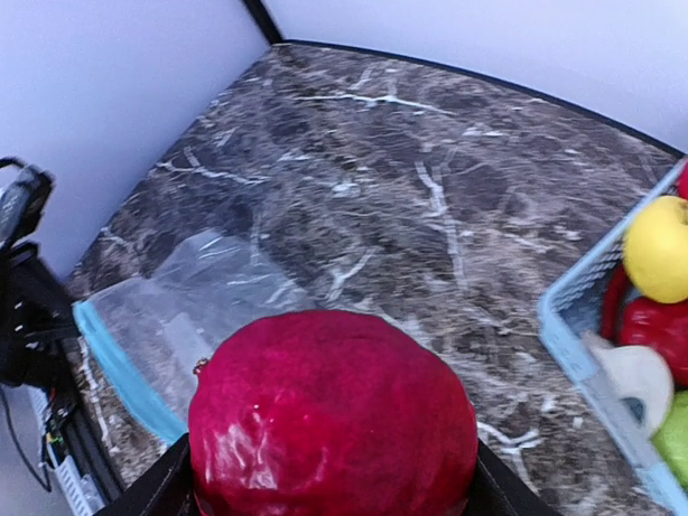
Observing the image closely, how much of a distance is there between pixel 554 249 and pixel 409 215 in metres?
0.156

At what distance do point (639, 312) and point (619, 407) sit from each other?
0.091 m

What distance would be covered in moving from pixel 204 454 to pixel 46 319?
29.2 centimetres

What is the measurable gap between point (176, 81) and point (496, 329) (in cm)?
69.8

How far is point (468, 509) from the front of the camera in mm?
63

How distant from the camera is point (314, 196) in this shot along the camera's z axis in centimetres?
46.4

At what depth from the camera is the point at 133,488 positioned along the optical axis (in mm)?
59

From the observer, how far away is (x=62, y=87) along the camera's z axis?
488 mm

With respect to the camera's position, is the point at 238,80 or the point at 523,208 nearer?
the point at 523,208

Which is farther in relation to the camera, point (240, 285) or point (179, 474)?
point (240, 285)

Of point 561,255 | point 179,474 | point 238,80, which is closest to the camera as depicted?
point 179,474

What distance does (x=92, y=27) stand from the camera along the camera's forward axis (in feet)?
1.559

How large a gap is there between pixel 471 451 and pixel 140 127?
0.759 m

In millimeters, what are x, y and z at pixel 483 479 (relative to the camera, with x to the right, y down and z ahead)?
(30, 47, 69)

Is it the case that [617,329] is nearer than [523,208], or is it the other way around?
[617,329]

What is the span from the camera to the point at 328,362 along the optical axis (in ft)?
0.231

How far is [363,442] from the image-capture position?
61mm

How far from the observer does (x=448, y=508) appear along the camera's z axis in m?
0.067

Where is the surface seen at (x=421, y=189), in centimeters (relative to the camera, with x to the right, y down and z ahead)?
(8.7, -7.6, 41.7)

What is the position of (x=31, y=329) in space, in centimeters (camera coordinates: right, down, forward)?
(-25.3, 5.8, 23.7)

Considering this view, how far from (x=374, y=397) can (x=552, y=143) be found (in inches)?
16.77

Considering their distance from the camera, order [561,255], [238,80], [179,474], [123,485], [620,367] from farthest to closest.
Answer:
1. [238,80]
2. [123,485]
3. [561,255]
4. [620,367]
5. [179,474]

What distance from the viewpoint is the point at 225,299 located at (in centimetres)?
43.6
